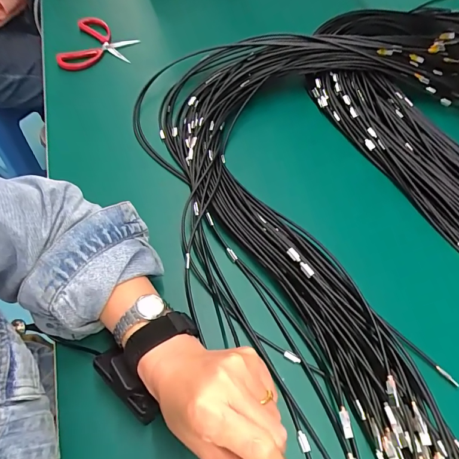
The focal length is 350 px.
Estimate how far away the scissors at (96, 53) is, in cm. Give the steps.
Edges: (56, 60), (129, 60)
Physical size across the view ≈ 12.6 cm
Apparent size = 129 - 56 = 73 px
Depth = focal length · physical size / apparent size = 350 · 12.6 / 73 = 60.4 cm
